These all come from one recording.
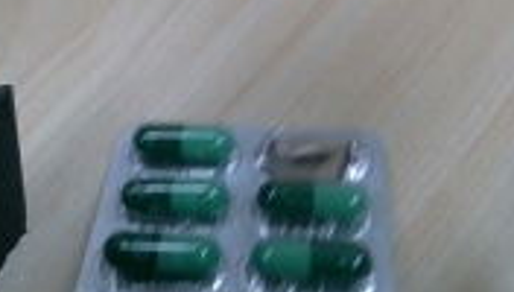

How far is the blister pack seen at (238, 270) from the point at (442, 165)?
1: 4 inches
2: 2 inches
2
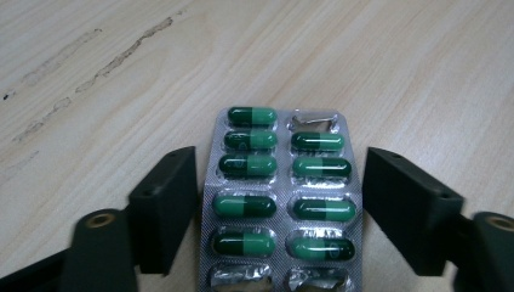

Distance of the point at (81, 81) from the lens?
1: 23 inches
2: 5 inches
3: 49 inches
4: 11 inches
2
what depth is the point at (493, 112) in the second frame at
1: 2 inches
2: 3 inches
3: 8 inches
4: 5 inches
4
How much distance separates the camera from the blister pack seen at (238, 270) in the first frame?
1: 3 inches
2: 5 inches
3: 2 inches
2
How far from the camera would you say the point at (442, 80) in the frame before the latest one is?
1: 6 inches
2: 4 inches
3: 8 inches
1
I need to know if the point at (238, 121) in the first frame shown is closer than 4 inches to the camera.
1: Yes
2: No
2
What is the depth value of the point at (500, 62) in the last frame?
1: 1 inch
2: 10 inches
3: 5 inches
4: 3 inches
3
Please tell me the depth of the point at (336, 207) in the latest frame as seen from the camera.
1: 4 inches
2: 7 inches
1
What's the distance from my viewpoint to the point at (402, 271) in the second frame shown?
4 inches
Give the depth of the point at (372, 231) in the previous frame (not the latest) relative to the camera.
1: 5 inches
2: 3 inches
1
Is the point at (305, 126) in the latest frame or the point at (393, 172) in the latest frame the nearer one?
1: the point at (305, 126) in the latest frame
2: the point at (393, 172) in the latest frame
2
